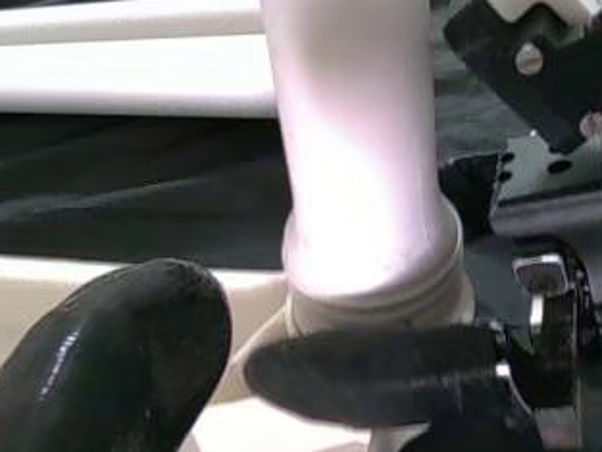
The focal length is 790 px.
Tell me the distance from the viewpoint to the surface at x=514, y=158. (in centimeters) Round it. 21
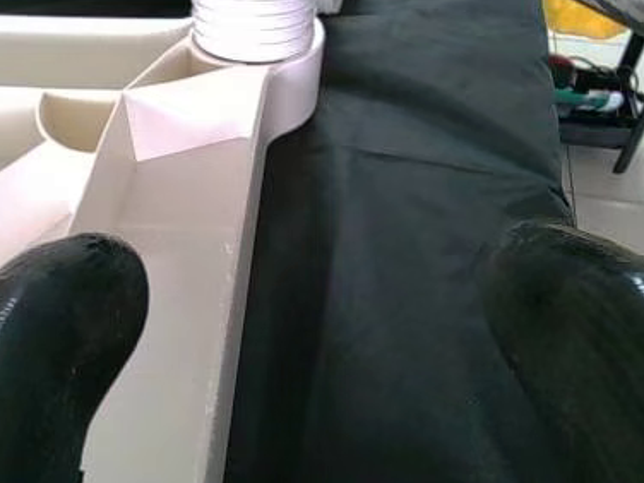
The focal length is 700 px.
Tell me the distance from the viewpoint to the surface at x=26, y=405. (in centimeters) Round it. 6
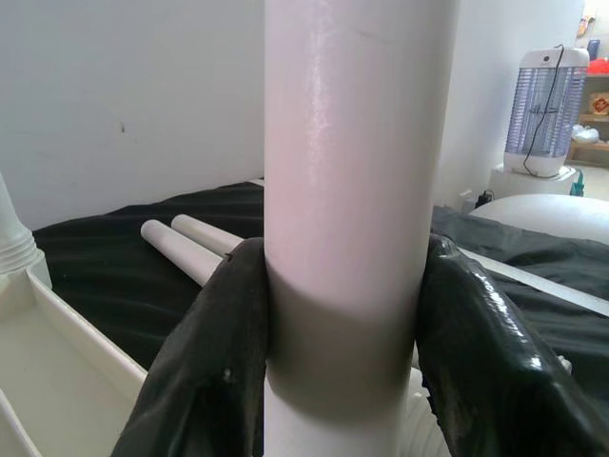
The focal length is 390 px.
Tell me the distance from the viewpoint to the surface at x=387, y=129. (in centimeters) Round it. 6
